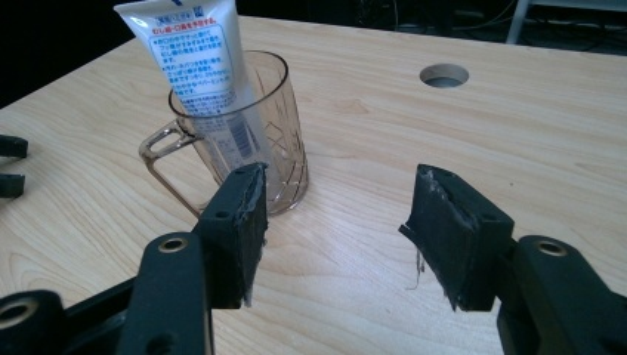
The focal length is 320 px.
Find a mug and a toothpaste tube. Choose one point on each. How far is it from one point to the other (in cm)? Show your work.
Mug: pixel (255, 136), depth ~ 19.3 cm
Toothpaste tube: pixel (185, 30), depth ~ 16.1 cm
Offset in the image plane ~ 5.8 cm
Depth offset = 19.3 - 16.1 = 3.2 cm
Total distance = sqrt(offset in the image plane**2 + depth offset**2) = sqrt(5.8**2 + 3.2**2) = 6.6 cm
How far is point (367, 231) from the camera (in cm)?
22.7
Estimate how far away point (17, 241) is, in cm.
27.8
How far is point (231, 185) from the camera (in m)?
0.089
